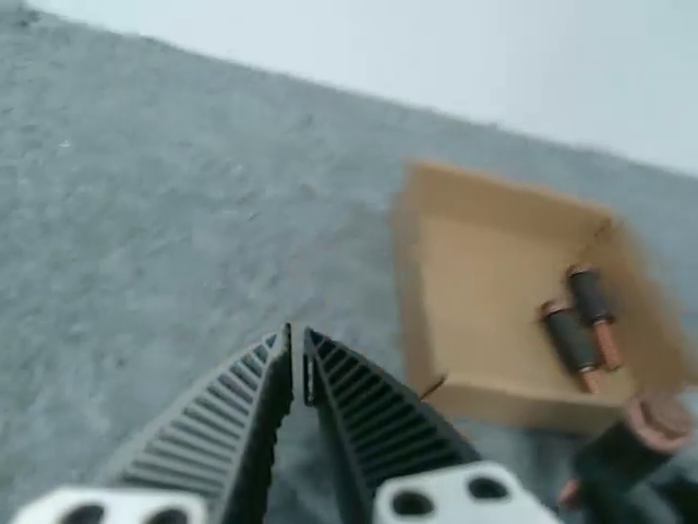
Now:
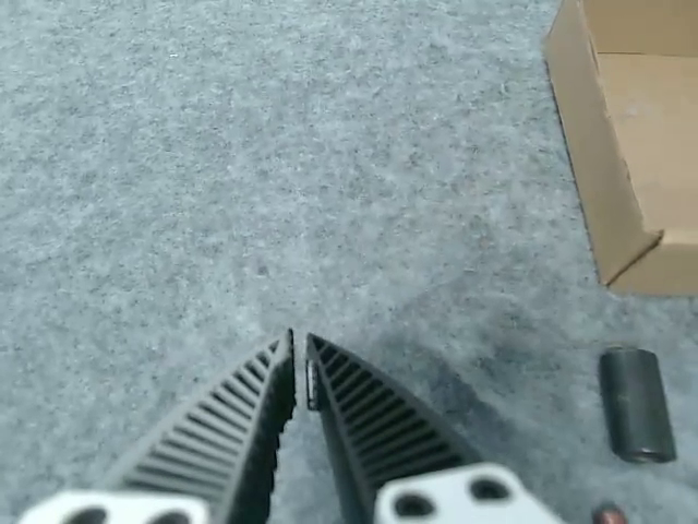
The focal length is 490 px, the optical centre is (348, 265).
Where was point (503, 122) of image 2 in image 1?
[352, 259]
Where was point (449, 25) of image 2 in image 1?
[320, 170]
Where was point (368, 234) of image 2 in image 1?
[229, 339]
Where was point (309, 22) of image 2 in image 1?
[201, 142]
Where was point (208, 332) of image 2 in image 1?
[52, 422]
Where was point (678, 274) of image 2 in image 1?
[461, 403]
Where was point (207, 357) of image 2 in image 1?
[47, 447]
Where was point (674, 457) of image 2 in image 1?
out of view
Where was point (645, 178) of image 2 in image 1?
[449, 321]
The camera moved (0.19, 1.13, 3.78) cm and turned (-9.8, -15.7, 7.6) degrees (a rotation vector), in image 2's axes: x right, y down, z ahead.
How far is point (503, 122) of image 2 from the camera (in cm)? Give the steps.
Match in image 1: (352, 259)
Lens distortion: small
Corrected for the turn = (352, 259) rotated by (9.8, 15.7, -7.6) degrees = (485, 162)
Disparity in y = 162 - 122 = 40 px
Pixels from centre = 162 - 265 = -103 px
Depth = (focal length × move down - pixels from centre × move ahead) / disparity = (490 × 1.13 - (-103) × 3.78) / 40 = (553.7 - (-389.34)) / 40 = 943.04 / 40 = 23.6 cm
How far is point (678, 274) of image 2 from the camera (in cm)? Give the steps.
Match in image 1: (461, 403)
Lens distortion: small
Corrected for the turn = (461, 403) rotated by (9.8, 15.7, -7.6) degrees = (623, 299)
Disparity in x = 623 - 678 = -55 px
Pixels from centre = 623 - 348 = 275 px
Depth = (focal length × move right - pixels from centre × move ahead) / disparity = (490 × 0.19 - 275 × 3.78) / (-55) = (93.1 - 1039.5) / (-55) = -946.4 / (-55) = 17.2 cm
